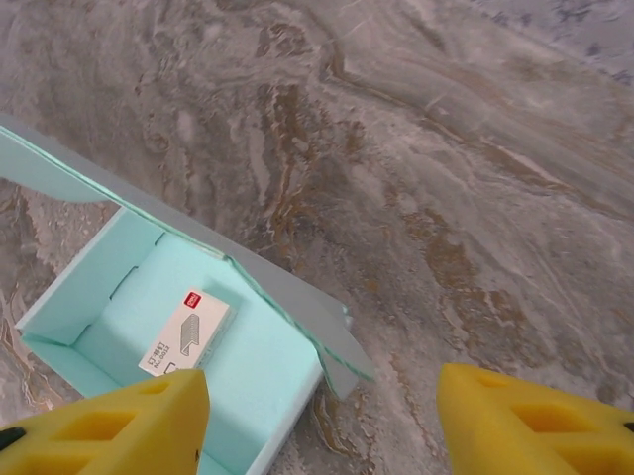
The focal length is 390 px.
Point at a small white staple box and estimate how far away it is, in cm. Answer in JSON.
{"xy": [196, 326], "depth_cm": 22.7}
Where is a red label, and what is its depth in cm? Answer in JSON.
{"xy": [192, 299], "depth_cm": 23.4}
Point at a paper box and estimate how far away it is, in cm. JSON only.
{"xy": [95, 322], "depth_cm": 24.9}
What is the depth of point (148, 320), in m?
0.247
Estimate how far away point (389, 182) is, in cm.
27.9
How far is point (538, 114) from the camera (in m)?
0.295
